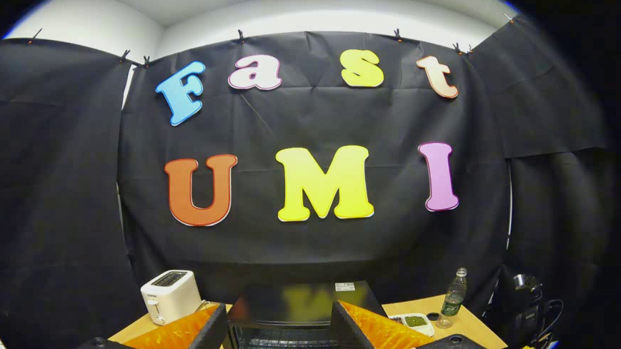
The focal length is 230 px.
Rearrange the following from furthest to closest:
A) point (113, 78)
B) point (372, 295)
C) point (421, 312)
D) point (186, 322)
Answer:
point (113, 78) > point (421, 312) > point (372, 295) > point (186, 322)

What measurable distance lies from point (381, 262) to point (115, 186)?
1.11 metres

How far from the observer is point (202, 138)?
2.645ft

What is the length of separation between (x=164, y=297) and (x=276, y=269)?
0.38 metres

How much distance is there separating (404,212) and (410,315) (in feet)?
1.29

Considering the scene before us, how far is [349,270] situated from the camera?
69.9cm

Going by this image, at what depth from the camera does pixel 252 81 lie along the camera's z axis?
2.786 ft

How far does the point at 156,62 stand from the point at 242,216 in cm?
102.7

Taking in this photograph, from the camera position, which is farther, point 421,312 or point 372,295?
point 421,312

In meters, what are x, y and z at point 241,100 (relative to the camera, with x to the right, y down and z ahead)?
(-0.261, -0.343, 0.833)

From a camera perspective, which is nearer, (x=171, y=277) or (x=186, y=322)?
(x=186, y=322)

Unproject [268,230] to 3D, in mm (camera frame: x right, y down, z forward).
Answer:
(-139, 210, 727)

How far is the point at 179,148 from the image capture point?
798 mm

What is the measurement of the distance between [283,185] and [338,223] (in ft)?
0.77

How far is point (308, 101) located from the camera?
841 millimetres

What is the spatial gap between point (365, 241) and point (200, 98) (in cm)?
90.3

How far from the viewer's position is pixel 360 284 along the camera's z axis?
48.7 centimetres

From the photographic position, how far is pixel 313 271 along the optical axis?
69.2cm

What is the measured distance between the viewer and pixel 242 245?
27.96 inches

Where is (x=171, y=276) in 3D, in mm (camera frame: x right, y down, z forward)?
(-433, 353, 548)

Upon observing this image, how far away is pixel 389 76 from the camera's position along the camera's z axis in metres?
0.87

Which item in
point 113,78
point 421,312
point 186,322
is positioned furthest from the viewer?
point 113,78

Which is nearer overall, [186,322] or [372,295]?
[186,322]
